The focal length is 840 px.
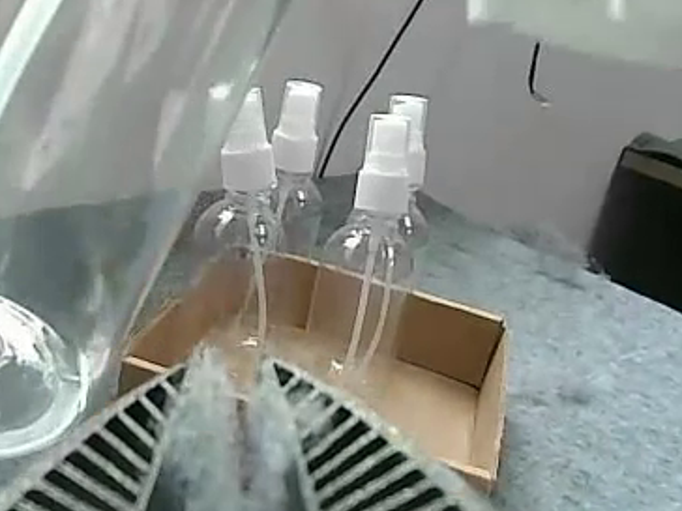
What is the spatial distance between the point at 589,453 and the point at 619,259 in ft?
2.538

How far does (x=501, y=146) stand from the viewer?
92.1cm

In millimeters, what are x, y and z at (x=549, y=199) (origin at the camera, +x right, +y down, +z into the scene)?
(249, -68, 1050)

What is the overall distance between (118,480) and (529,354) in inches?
17.63

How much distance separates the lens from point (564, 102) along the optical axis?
0.975m

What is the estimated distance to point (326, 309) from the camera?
38.6 cm

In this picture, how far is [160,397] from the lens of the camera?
12.1cm

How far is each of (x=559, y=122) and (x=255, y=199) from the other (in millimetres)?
708

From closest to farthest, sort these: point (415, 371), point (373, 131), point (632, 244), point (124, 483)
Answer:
1. point (124, 483)
2. point (373, 131)
3. point (415, 371)
4. point (632, 244)

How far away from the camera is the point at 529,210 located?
102.6 cm

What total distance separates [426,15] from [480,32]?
0.087 meters

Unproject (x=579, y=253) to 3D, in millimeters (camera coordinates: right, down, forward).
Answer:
(196, -2, 727)

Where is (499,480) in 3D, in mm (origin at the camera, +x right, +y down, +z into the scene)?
(71, 102, 396)

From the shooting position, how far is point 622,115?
3.575 feet

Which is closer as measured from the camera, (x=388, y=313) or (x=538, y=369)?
(x=388, y=313)

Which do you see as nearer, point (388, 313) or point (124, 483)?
point (124, 483)

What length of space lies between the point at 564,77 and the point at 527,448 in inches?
24.38

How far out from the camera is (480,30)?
2.649ft

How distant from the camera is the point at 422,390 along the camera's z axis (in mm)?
451

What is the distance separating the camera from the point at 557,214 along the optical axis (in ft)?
3.554

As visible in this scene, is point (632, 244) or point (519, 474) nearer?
point (519, 474)

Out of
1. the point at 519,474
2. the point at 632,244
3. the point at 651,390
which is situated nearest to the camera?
the point at 519,474

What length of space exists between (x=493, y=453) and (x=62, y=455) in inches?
10.34
